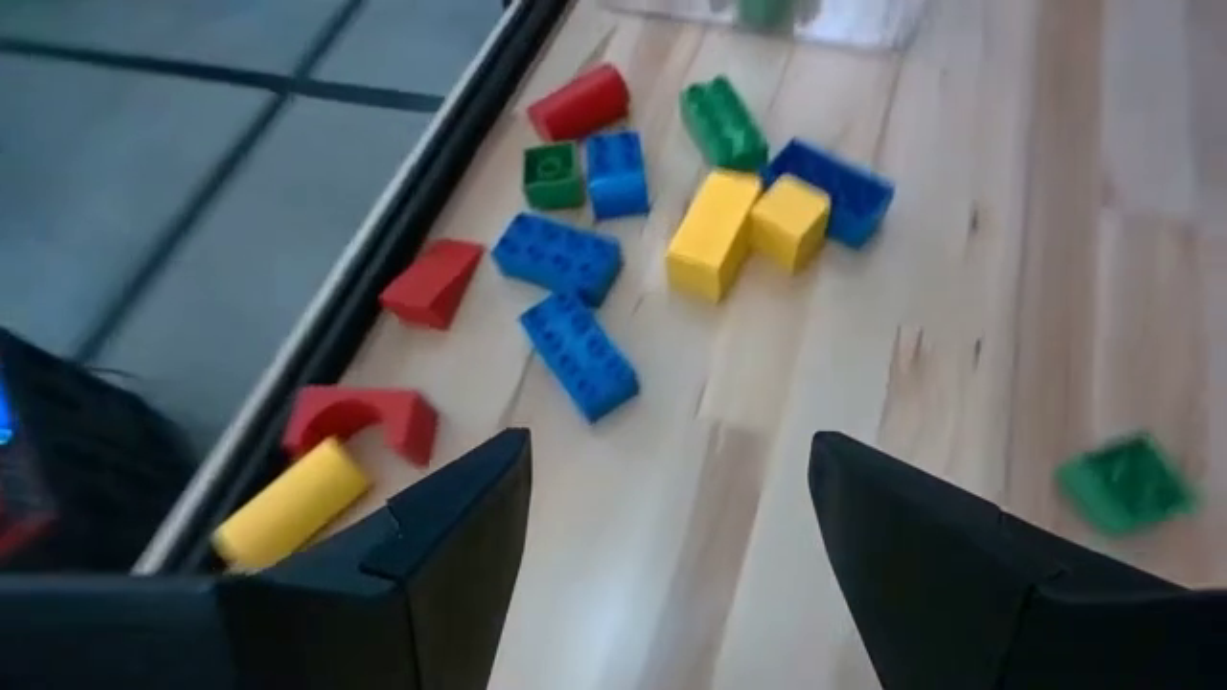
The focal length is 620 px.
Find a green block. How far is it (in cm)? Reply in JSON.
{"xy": [721, 127], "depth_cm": 36.0}
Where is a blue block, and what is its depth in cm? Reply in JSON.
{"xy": [585, 361], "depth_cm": 29.7}
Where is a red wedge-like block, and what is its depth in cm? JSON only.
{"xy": [338, 411], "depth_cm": 29.5}
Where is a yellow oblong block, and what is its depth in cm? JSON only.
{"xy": [321, 485], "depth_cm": 27.7}
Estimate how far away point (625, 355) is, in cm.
31.7
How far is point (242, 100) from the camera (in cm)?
187.7
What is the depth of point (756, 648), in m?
0.246
